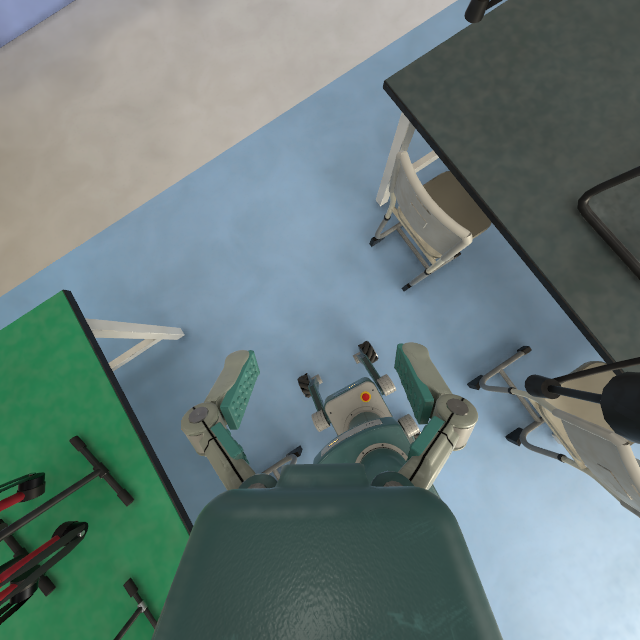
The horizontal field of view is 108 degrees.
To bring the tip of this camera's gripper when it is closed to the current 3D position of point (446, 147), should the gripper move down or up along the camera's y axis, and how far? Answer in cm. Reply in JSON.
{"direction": "up", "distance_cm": 64.5}

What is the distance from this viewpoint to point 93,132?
1793 millimetres

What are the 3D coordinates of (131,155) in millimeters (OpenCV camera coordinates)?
(-1427, -1245, 1754)

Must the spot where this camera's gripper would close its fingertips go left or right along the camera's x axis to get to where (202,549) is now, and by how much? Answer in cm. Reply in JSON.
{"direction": "left", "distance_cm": 2.5}

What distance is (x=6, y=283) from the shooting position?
1703 mm

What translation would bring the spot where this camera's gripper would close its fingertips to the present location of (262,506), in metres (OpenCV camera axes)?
(-0.015, 0.021, -0.069)

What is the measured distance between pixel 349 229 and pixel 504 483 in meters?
1.852

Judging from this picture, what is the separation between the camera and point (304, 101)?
171.9 cm

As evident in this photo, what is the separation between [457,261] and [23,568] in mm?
2132

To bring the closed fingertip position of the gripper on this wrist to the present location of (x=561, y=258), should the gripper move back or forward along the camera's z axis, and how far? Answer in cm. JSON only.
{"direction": "forward", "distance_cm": 66.0}

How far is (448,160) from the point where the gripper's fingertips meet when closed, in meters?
1.046

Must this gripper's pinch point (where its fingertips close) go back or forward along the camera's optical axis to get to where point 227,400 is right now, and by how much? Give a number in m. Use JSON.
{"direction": "back", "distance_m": 0.028}

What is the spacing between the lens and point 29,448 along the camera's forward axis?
814 mm

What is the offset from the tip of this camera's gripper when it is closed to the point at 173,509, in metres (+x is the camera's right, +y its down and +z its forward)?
(-0.487, 0.608, 0.647)

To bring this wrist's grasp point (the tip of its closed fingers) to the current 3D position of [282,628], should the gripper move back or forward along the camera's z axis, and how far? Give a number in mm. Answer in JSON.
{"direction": "back", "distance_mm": 83}

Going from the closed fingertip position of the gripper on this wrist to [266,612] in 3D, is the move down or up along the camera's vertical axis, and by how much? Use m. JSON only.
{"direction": "down", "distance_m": 0.028}

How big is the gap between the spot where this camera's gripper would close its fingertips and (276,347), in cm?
146.5

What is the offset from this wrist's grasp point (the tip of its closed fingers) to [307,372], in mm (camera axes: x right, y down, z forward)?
(-85, 325, 1398)

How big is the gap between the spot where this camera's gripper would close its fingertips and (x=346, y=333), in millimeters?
1422

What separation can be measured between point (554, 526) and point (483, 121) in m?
2.135
